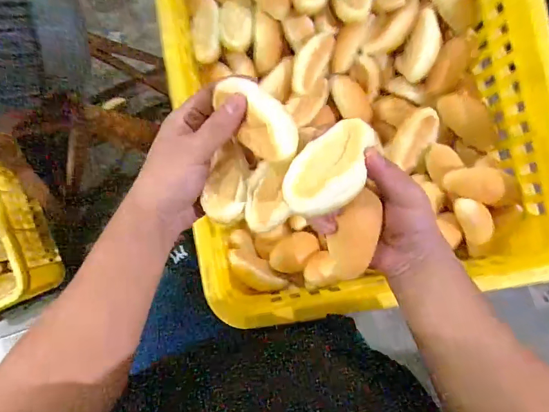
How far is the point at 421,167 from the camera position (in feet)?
1.84

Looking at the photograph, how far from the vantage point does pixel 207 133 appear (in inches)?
12.12

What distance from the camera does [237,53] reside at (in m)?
0.53

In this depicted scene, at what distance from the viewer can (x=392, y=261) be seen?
1.110ft

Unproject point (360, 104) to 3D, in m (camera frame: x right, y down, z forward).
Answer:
(0.115, -0.136, 0.551)

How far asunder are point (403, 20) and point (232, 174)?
0.36m

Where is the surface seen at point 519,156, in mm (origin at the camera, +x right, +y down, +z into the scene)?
(299, -60, 516)

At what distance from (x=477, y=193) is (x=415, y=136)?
0.10m

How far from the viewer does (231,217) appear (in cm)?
32.0

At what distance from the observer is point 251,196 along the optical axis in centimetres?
32.1

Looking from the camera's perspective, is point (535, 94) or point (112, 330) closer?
point (112, 330)

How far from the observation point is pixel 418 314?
333 millimetres

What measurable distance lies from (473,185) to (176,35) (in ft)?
1.28

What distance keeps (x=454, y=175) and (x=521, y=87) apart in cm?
12.2

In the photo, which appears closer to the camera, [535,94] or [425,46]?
[535,94]

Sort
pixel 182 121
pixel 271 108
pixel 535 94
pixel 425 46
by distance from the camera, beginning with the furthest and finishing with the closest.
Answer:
pixel 425 46
pixel 535 94
pixel 182 121
pixel 271 108

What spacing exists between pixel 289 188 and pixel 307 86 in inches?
11.99

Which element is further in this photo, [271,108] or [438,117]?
[438,117]

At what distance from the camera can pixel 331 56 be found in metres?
0.53

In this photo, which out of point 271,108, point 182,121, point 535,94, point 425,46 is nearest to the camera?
point 271,108

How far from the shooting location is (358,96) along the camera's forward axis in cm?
54.9

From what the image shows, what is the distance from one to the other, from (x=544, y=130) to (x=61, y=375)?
524 mm

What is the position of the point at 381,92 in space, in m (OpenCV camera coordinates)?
(0.149, -0.160, 0.579)
